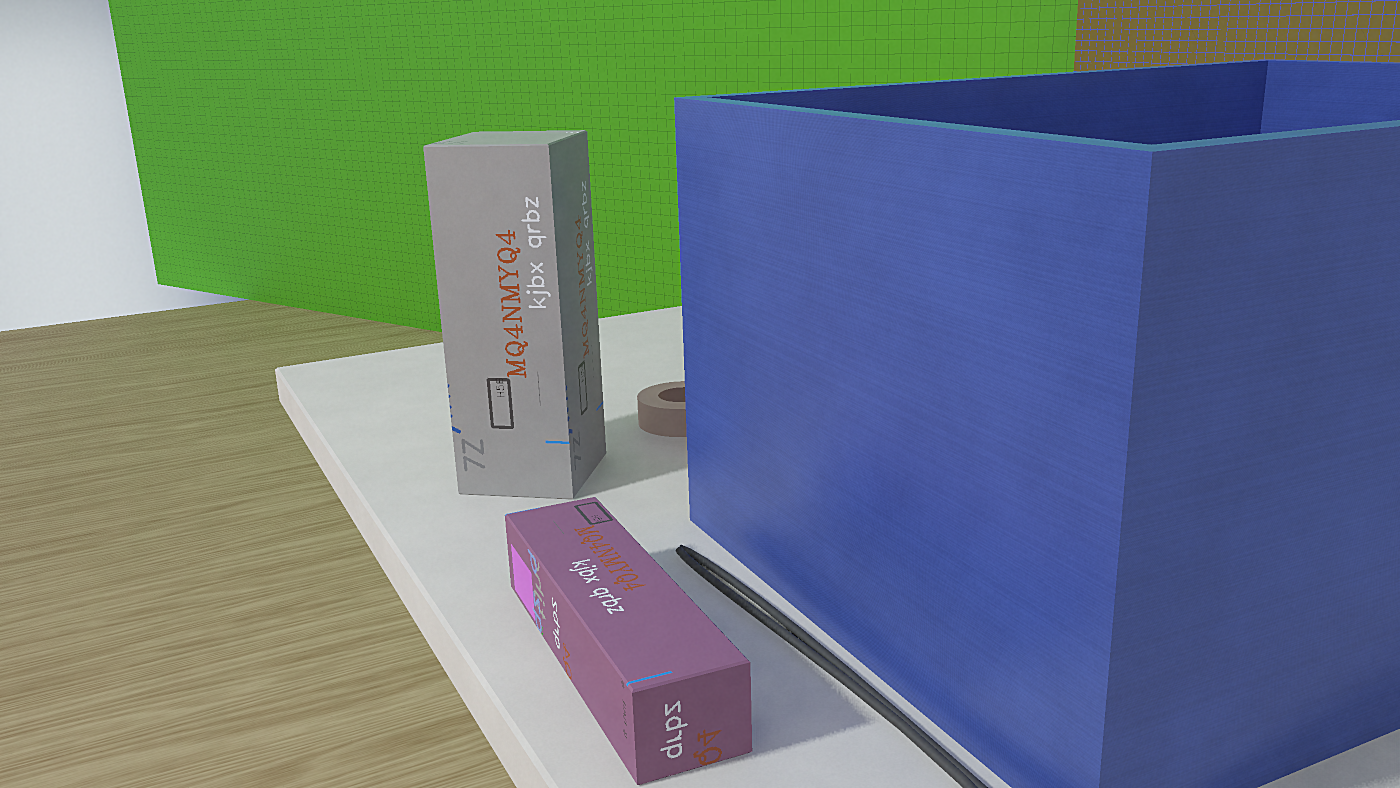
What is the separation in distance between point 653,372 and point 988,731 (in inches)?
20.40

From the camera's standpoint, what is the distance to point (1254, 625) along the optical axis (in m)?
0.380

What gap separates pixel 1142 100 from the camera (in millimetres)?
679

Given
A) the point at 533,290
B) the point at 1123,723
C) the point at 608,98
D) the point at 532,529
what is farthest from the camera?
the point at 608,98

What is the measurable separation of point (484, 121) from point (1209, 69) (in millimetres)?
3274

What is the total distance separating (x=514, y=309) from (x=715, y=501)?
5.96 inches

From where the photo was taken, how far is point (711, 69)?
10.577ft

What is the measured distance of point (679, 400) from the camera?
79.9cm

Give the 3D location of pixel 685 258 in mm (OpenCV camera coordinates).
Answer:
(-7, -67, 585)

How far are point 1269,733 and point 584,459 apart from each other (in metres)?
0.393

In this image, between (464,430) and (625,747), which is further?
(464,430)

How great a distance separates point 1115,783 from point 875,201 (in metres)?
0.210

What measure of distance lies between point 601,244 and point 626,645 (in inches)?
127.40

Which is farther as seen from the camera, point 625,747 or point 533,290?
point 533,290

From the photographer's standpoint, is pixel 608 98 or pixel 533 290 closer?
pixel 533 290

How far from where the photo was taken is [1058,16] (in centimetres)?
267.3

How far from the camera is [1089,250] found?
334 mm

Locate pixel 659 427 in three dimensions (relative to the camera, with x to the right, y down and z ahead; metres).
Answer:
(-0.026, 0.022, 0.761)

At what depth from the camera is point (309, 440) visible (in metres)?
0.832

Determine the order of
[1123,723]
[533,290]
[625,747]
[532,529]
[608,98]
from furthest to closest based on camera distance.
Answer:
[608,98] → [533,290] → [532,529] → [625,747] → [1123,723]

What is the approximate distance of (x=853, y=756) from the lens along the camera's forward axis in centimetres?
42.9

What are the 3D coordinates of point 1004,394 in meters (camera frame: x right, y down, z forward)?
(0.097, 0.000, 0.378)

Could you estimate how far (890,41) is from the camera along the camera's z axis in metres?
2.914
